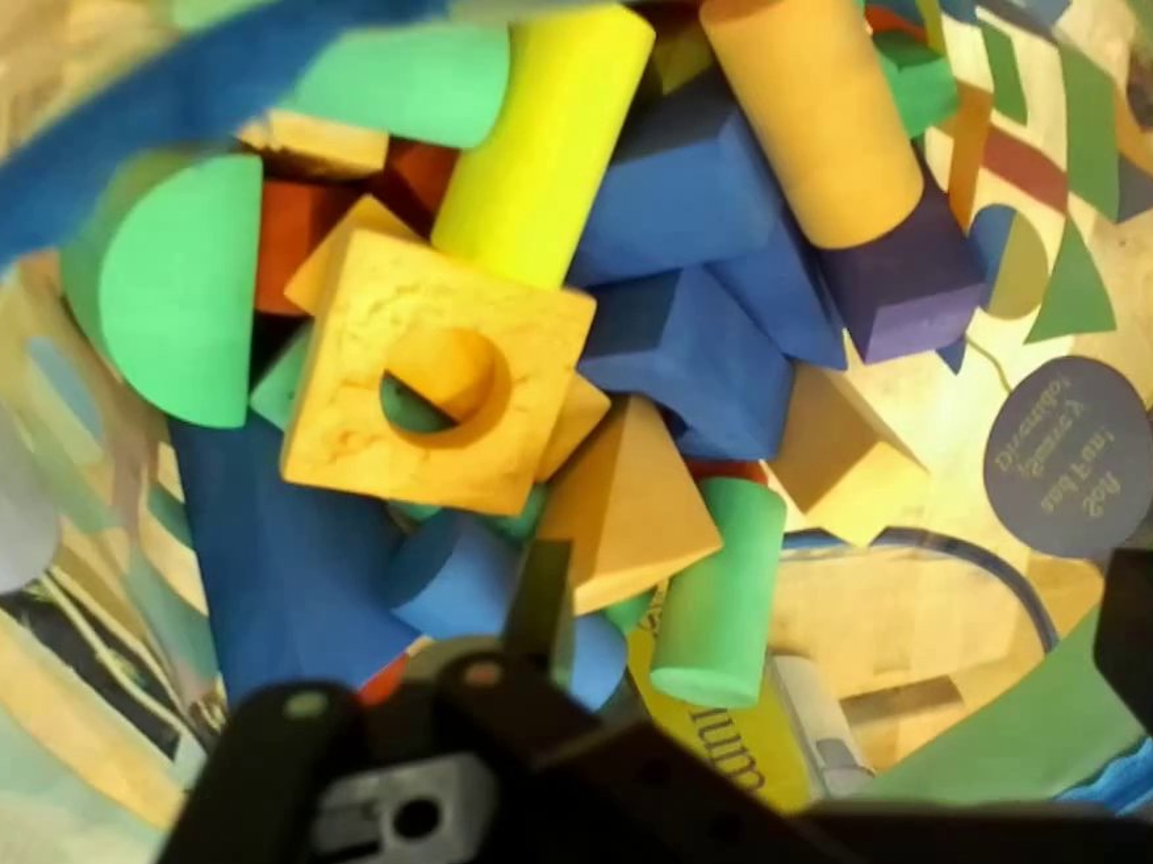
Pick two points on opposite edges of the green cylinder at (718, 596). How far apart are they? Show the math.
Physical span ≈ 8.0 cm
Edges: (700, 706), (738, 479)
Span in pixels = √((738 - 700)² + (706 - 479)²) = 230 px
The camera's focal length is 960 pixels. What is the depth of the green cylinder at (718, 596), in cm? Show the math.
Depth = focal length × physical span / span in pixels = 960 × 8.0 / 230 = 33.4 cm
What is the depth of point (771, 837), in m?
0.081
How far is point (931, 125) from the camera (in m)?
0.303
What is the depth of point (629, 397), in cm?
33.2
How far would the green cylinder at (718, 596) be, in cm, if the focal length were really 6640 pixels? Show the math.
Depth = focal length × physical span / span in pixels = 6640 × 8.0 / 230 = 231.0 cm
